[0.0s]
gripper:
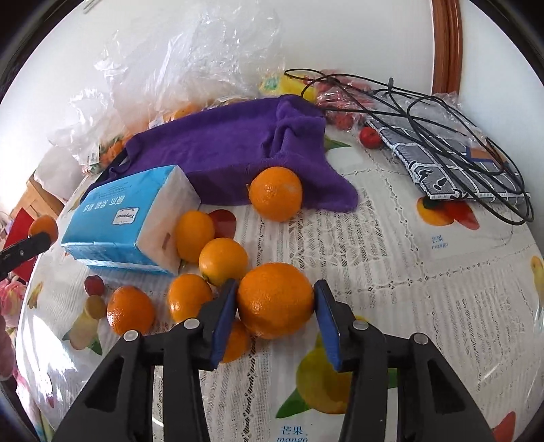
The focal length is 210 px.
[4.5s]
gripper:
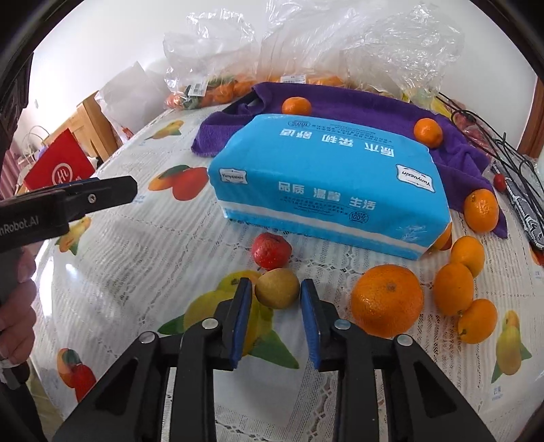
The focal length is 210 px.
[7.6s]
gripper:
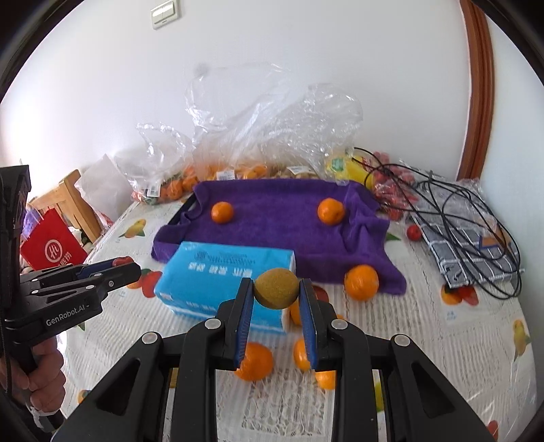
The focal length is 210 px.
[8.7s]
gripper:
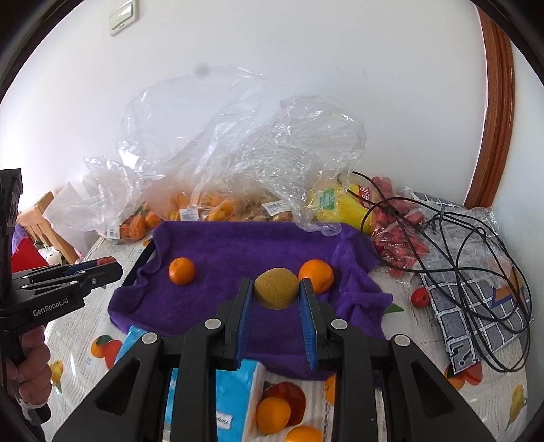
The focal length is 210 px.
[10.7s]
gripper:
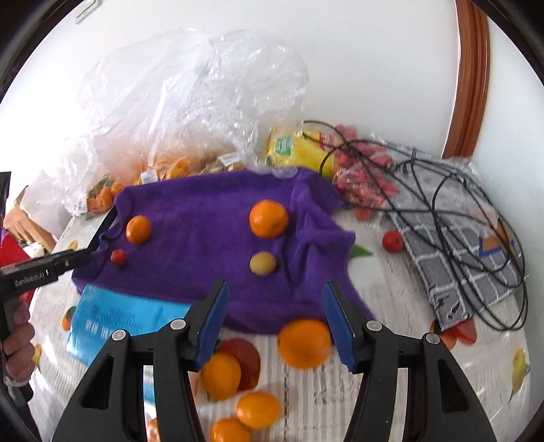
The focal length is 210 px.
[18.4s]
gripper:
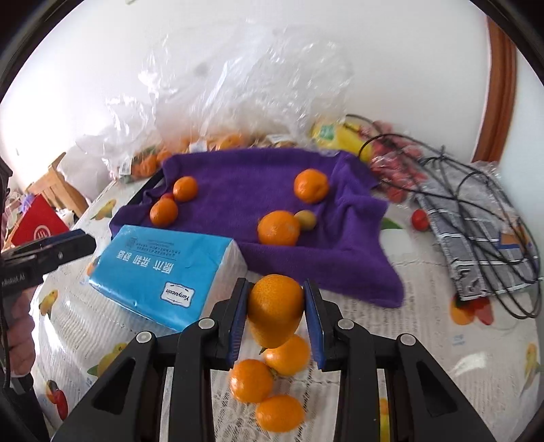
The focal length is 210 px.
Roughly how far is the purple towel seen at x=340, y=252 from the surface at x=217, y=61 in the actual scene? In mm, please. 313
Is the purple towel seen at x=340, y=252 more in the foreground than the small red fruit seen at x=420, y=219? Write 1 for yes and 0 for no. 1
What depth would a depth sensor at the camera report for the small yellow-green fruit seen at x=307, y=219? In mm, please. 227
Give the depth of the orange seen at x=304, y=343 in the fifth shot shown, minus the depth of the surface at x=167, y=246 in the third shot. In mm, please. -159
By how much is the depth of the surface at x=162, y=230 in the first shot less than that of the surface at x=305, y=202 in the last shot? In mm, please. 121
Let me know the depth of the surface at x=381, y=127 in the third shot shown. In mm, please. 419
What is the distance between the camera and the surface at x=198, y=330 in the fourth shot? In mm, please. 69
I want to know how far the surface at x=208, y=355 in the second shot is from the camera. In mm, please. 63
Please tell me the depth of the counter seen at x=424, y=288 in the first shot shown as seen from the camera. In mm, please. 117
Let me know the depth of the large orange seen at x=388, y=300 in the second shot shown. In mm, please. 90
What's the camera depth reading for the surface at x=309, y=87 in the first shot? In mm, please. 288
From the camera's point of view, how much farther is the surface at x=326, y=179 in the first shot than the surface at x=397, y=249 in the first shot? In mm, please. 32
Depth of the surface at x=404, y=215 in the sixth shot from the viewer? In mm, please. 240
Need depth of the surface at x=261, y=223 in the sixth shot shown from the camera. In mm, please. 207
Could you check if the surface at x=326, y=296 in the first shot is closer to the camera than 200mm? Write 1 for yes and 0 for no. 1
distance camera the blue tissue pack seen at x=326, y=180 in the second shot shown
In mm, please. 107
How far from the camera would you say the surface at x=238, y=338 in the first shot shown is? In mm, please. 104
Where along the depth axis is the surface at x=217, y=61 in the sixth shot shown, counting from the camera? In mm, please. 229
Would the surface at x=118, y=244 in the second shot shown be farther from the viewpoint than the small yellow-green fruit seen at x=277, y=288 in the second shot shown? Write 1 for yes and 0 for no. 1
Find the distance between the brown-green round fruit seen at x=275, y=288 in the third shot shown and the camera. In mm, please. 110
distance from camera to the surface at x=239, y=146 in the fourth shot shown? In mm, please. 253
